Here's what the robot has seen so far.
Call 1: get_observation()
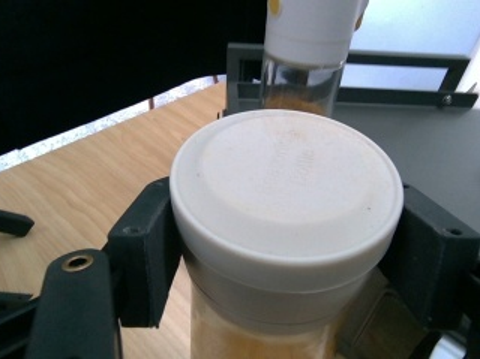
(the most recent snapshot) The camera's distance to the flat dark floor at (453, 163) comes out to 27.9 cm.
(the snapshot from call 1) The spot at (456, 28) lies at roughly 135.3 cm from the camera.
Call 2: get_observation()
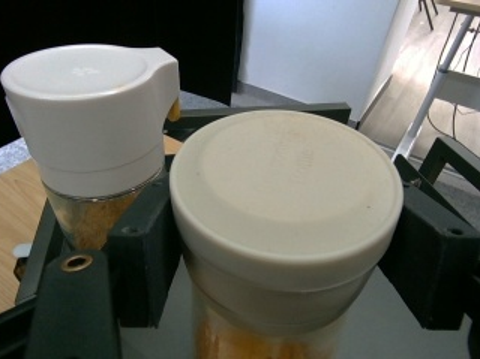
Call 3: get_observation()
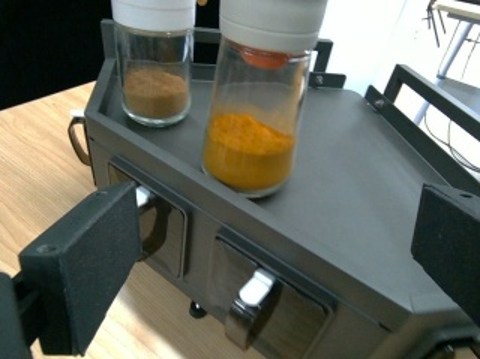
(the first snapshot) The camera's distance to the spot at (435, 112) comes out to 35.0 cm.
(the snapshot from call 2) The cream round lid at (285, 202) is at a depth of 6.2 cm.
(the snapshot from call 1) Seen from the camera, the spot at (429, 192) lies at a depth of 24.8 cm.
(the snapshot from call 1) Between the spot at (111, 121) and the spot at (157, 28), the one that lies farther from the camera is the spot at (111, 121).
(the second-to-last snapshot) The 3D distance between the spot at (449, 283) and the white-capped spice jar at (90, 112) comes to 12.4 cm.
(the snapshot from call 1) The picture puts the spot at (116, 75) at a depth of 127.4 cm.
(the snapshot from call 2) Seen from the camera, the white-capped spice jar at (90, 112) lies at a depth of 12.4 cm.
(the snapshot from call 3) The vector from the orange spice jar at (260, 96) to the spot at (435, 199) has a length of 11.6 cm.
